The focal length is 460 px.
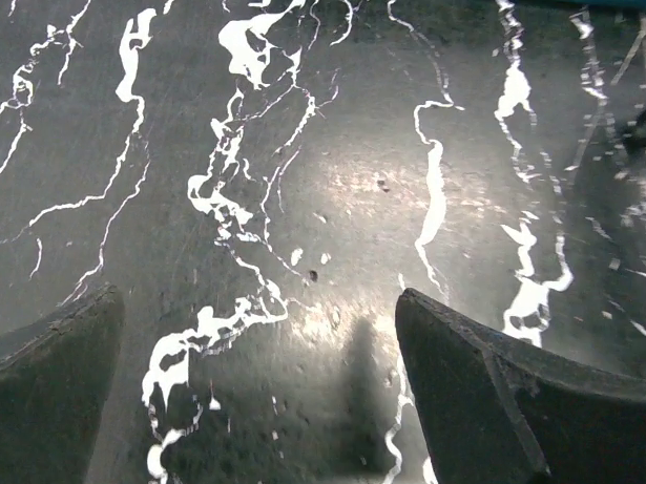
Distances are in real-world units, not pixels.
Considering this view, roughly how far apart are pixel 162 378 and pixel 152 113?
0.376 ft

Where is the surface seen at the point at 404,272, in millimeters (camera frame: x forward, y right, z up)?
(188, 32, -12)

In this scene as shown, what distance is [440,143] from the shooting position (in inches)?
8.16

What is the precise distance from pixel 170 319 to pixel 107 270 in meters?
0.033

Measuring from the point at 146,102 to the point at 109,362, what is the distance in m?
0.122

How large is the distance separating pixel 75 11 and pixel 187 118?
8.4 cm

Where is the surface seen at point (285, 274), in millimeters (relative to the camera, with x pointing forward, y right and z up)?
(182, -15, -13)

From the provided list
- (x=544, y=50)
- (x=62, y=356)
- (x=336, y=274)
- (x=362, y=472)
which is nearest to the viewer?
(x=62, y=356)

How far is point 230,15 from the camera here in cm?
21.6

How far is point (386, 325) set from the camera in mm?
180

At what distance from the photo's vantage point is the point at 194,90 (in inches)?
7.94

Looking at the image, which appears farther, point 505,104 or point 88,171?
point 505,104

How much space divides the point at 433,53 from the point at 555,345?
5.49 inches

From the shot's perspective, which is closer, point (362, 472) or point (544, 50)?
point (362, 472)

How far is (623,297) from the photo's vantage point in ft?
0.641

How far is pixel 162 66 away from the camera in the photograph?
0.668 feet

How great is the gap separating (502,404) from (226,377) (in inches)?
4.23

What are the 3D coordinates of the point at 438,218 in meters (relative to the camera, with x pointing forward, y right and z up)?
(0.196, 0.047, 0.010)

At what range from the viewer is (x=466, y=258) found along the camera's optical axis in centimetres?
19.2

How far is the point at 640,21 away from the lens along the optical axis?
23.9 cm

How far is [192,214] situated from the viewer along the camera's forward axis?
0.184 metres

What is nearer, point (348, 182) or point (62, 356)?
point (62, 356)

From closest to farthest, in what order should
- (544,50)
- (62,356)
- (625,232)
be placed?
(62,356) < (625,232) < (544,50)
